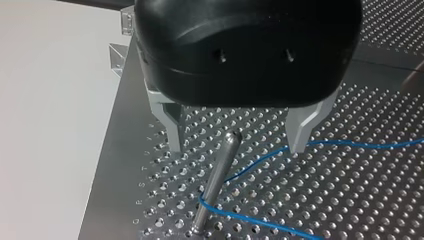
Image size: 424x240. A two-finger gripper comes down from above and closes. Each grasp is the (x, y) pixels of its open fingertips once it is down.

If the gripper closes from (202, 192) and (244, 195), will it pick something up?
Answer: No

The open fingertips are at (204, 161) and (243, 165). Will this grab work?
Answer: Yes

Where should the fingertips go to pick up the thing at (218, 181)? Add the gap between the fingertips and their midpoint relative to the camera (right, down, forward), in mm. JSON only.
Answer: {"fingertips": [[198, 157], [245, 174]], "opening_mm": 34, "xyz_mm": [5, 25, 206]}

